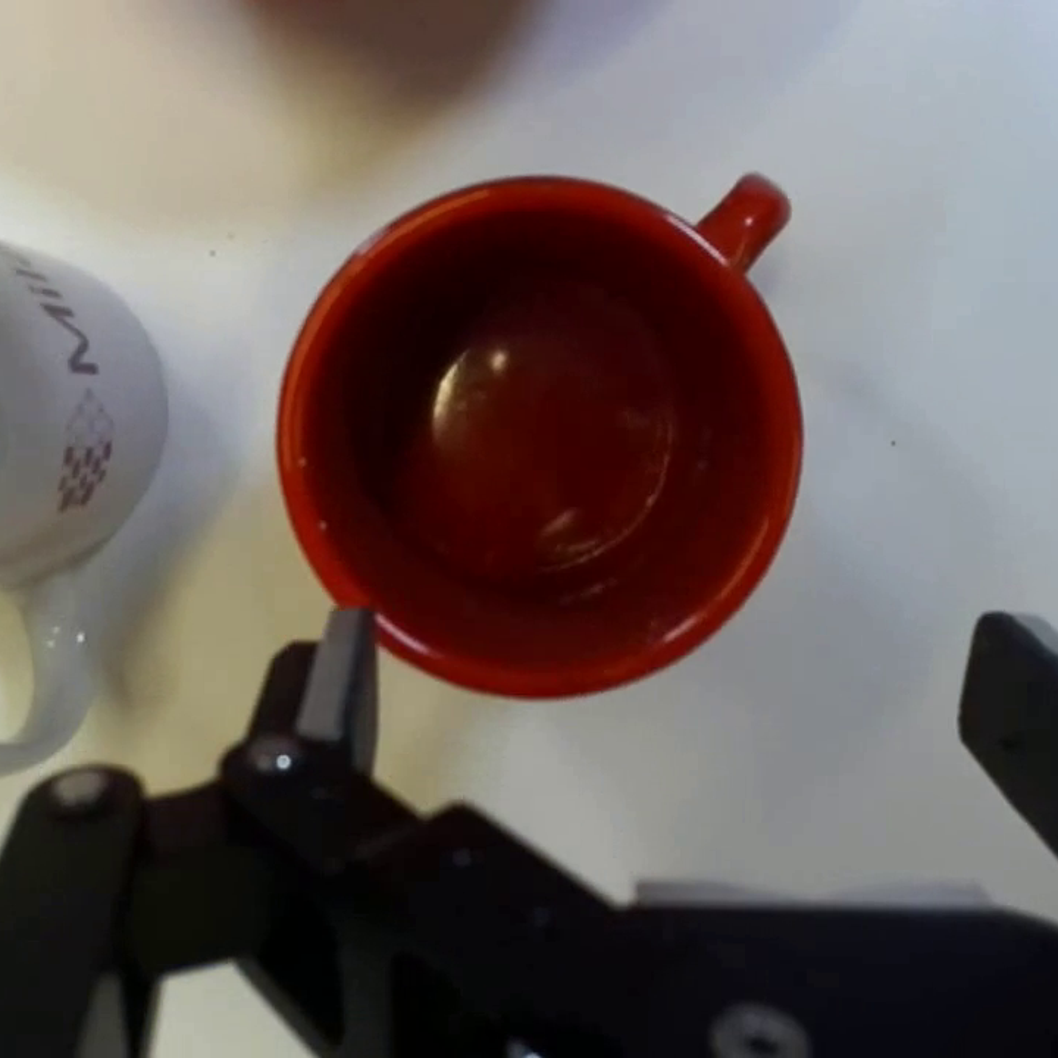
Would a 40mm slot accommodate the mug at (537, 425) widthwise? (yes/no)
no
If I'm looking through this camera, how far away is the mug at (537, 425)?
approx. 266mm
